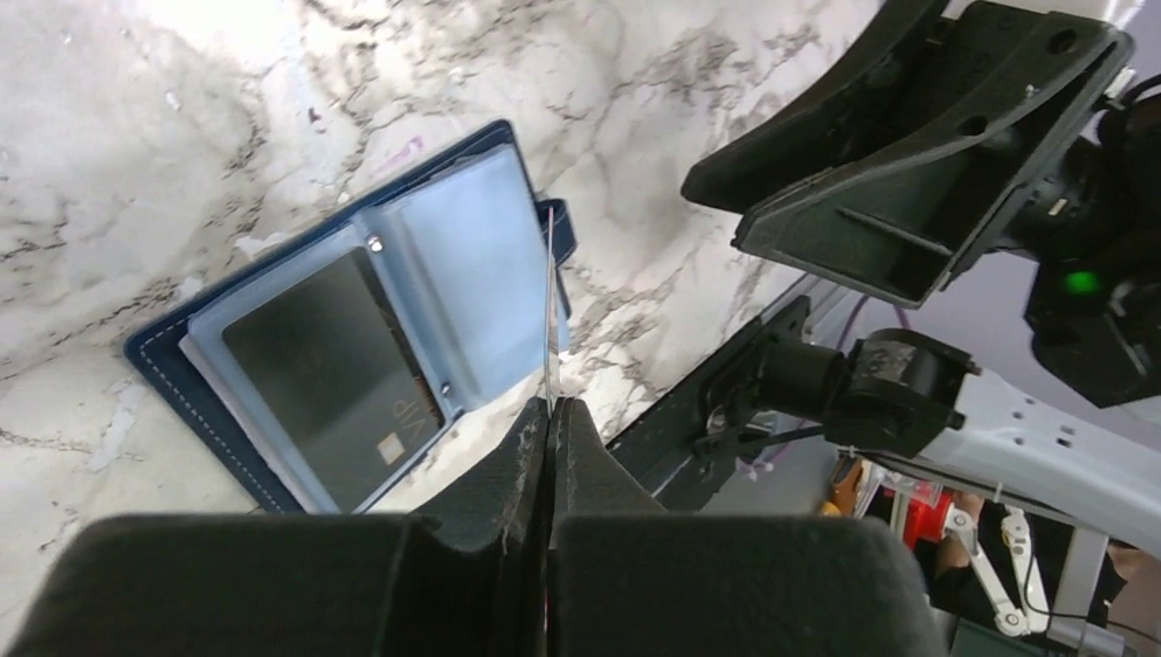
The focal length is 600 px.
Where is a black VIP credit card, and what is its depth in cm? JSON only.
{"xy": [321, 349], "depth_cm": 19.6}
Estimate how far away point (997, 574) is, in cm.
122.3
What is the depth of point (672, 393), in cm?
41.3
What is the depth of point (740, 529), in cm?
3.4
